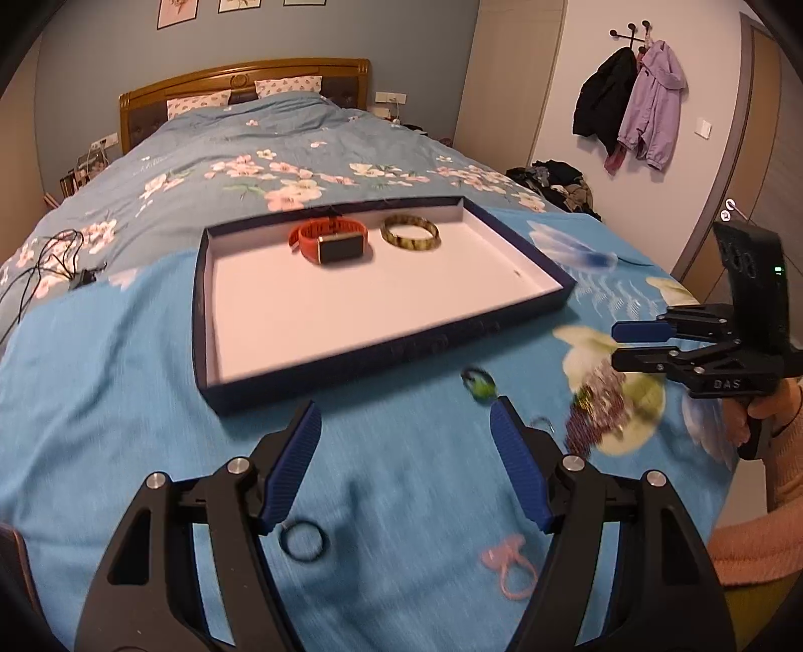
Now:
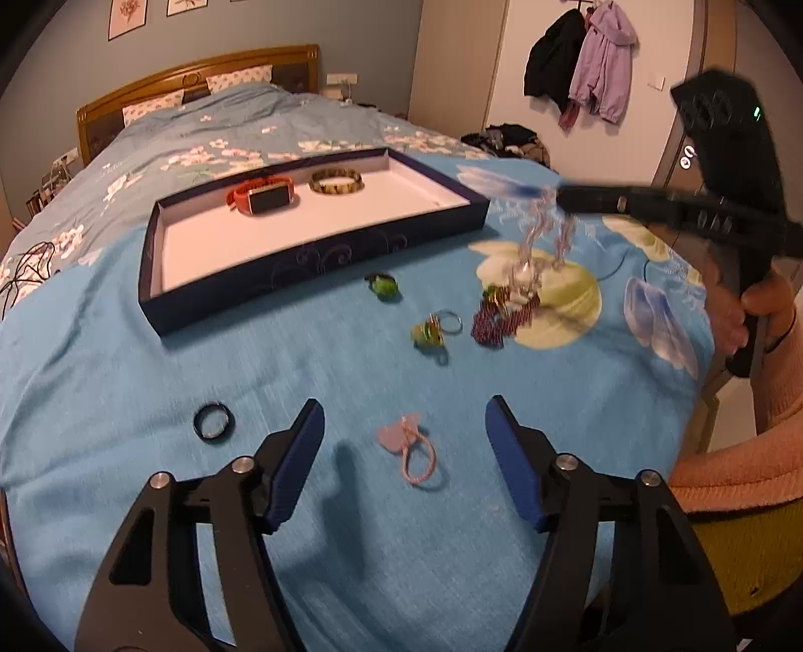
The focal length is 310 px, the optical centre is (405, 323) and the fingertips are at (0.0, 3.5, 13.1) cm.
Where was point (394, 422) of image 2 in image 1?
[496, 544]
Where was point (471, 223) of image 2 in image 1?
[554, 304]
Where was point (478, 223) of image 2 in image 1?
[559, 303]
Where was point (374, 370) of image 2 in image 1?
[475, 486]
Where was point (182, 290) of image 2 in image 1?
[250, 380]
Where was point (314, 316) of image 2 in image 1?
[409, 419]
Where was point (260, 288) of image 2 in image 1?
[343, 376]
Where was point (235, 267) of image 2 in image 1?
[322, 360]
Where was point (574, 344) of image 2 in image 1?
[643, 448]
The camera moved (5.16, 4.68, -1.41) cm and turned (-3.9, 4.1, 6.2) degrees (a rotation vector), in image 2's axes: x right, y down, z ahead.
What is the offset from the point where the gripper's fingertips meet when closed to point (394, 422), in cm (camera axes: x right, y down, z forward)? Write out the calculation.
Same point in image 1: (496, 544)
Lens distortion: too large to triangulate
Depth by eye ≈ 14.5 cm
Right of the camera ≈ -0.5 cm
Down from the camera ≈ 4.8 cm
From the fingertips = (right, down, depth) - fingertips = (-0.5, 4.8, 14.5) - (0.0, 3.5, 13.1) = (-0.5, 1.3, 1.4) cm
If I closed now, would that point be between the fingertips? maybe
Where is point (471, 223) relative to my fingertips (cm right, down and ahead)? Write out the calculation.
Same point in image 1: (554, 304)
Lens distortion: too large to triangulate
Depth by eye ≈ 27.6 cm
Right of the camera ≈ 6.2 cm
Down from the camera ≈ -9.4 cm
From the fingertips = (right, down, depth) - fingertips = (6.2, -9.4, 27.6) - (0.0, 3.5, 13.1) = (6.2, -12.9, 14.5) cm
If I closed now, would that point be between the fingertips? no
